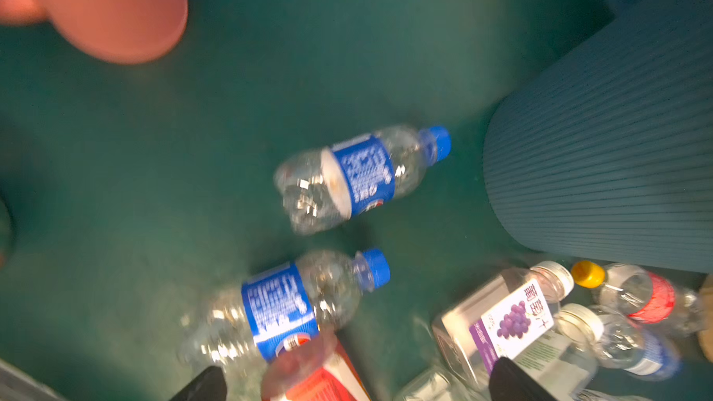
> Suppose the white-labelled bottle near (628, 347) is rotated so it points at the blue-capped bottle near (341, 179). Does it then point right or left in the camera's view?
left
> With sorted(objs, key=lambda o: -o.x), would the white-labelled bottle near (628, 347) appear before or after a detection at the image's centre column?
before
